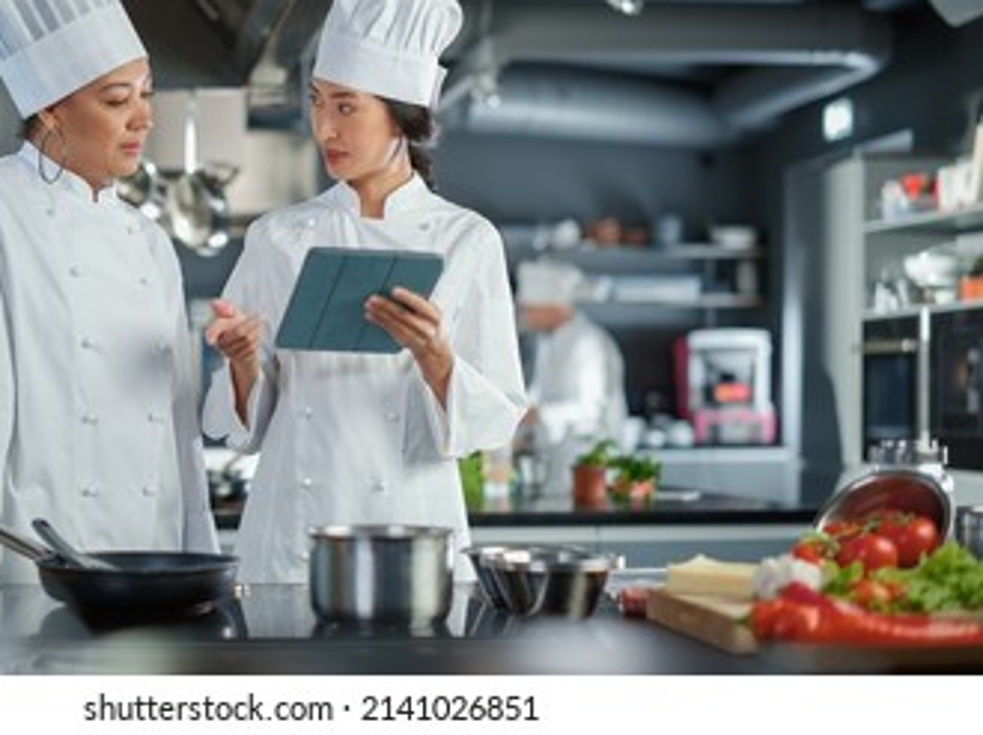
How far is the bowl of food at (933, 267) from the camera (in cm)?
1193.0
